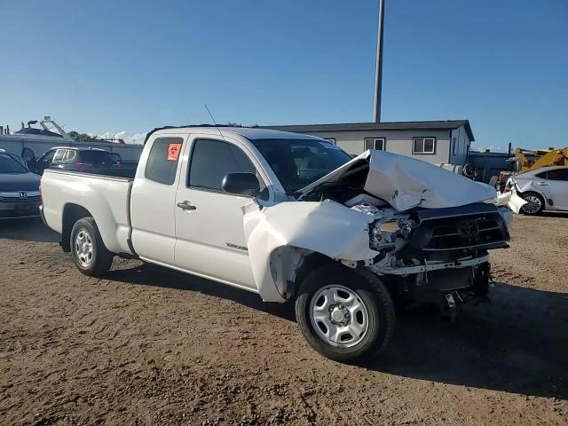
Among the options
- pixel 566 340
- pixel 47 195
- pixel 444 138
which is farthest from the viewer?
pixel 444 138

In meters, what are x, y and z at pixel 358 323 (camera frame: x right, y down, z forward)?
(0.58, 0.87, 3.76)

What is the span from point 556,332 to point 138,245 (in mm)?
4472

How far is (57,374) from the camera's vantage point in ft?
11.9

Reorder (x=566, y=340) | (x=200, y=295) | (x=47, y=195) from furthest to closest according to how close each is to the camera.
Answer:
(x=47, y=195) > (x=200, y=295) > (x=566, y=340)

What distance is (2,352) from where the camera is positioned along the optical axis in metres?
4.00

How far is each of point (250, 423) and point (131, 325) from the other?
2.08 meters

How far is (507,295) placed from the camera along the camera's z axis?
5734 millimetres

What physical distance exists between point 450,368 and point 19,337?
12.3ft

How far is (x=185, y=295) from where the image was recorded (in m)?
5.58

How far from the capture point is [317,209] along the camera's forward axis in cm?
366

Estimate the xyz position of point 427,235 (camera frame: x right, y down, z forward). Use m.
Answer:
(1.10, 0.17, 3.67)

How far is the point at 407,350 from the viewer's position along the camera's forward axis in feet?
13.7

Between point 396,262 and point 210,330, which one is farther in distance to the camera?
point 210,330

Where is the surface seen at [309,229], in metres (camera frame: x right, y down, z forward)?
(0.19, 0.12, 3.61)

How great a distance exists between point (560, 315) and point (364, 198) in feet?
9.23

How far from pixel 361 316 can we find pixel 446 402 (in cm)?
85

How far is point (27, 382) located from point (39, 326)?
121 centimetres

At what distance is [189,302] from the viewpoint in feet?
17.6

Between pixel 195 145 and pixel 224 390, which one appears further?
pixel 195 145

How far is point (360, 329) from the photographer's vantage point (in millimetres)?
3738

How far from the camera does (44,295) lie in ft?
18.1
